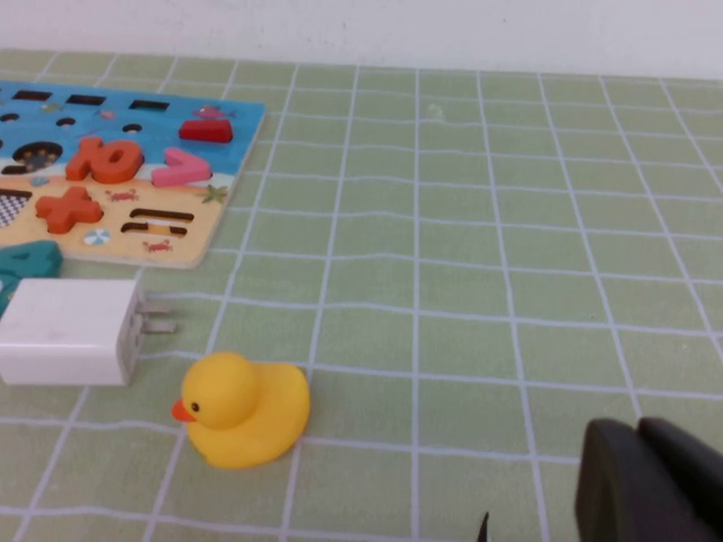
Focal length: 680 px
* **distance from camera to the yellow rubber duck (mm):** 265
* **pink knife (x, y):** Not found
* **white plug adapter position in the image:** (69, 331)
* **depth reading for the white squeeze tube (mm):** Not in view
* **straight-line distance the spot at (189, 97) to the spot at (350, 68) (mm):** 138
